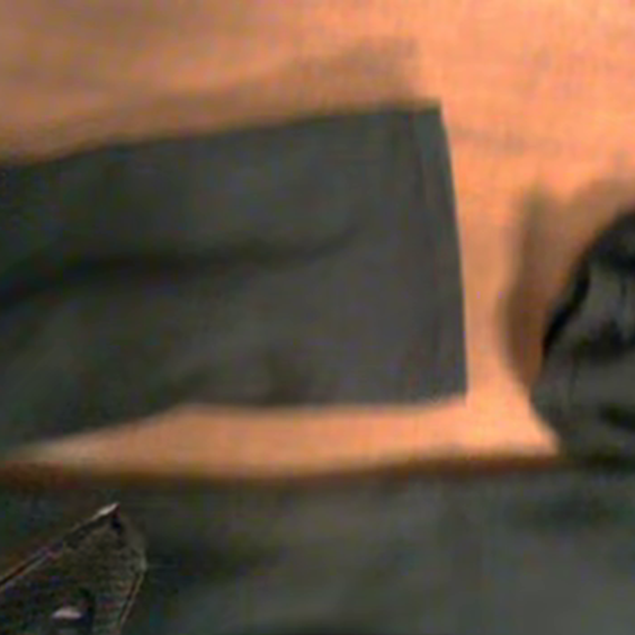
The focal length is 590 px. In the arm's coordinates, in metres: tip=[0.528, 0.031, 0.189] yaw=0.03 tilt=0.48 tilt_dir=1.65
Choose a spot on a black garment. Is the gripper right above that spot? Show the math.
Black garment: at (78, 290)
Going straight down, the gripper lands at: (415, 412)
Gap right in the image ≈ -0.171 m
Gap up in the image ≈ 0.060 m
Image right, in the arm's axes = (cos(yaw), sin(yaw)) = (cos(0.03), sin(0.03)) = (1.000, 0.030)
Image up, in the arm's axes = (-sin(yaw), cos(yaw)) = (-0.030, 1.000)
Move = gap right × image right + gap up × image up = -0.171 × (1.000, 0.030) + 0.060 × (-0.030, 1.000) = (-0.173, 0.055) m
New position = tip + move = (0.528, 0.031) + (-0.173, 0.055) = (0.355, 0.086) m
Length of the move = √((-0.173)² + 0.055²) = 0.182 m
Lined up (within 0.02 m)? 0.182 ≥ 0.02, so no
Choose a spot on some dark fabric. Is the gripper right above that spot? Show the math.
Dark fabric: at (502, 560)
Going straight down, the gripper lands at: (415, 412)
Gap right in the image ≈ 0.042 m
Gap up in the image ≈ -0.071 m
Image right, in the arm's axes = (cos(yaw), sin(yaw)) = (cos(0.03), sin(0.03)) = (1.000, 0.030)
Image up, in the arm's axes = (-sin(yaw), cos(yaw)) = (-0.030, 1.000)
Move = gap right × image right + gap up × image up = 0.042 × (1.000, 0.030) + (-0.071) × (-0.030, 1.000) = (0.044, -0.070) m
New position = tip + move = (0.528, 0.031) + (0.044, -0.070) = (0.572, -0.039) m
Length of the move = √(0.044² + (-0.070)²) = 0.083 m
Lined up (within 0.02 m)? 0.083 ≥ 0.02, so no
